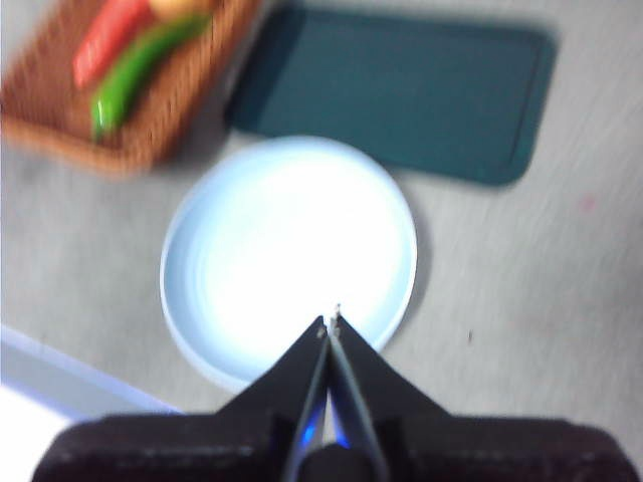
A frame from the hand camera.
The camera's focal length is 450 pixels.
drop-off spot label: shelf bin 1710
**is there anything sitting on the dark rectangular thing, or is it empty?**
it's empty

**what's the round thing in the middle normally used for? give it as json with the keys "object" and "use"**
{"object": "plate", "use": "serving or holding food"}

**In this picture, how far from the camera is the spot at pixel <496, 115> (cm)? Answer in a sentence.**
The camera is 36.6 cm from the spot at pixel <496, 115>.

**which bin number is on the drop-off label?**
bin 1710

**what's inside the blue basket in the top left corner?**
the basket is brown, and it has red and green pepper-like things in it

